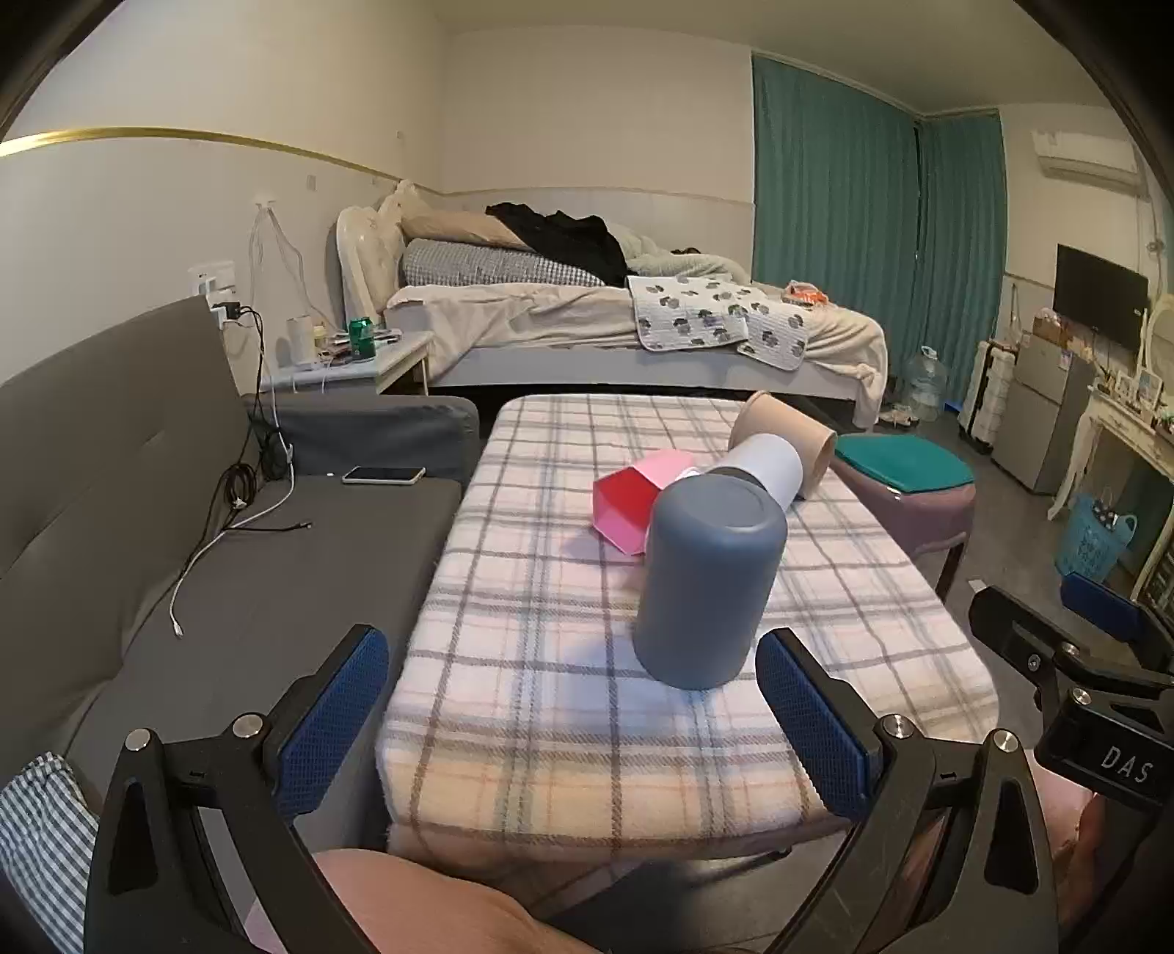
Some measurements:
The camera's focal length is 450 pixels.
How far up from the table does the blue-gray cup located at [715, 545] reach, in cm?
10.2cm.

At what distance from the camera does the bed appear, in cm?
147.3cm.

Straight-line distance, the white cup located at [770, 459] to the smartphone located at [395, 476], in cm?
71.8cm.

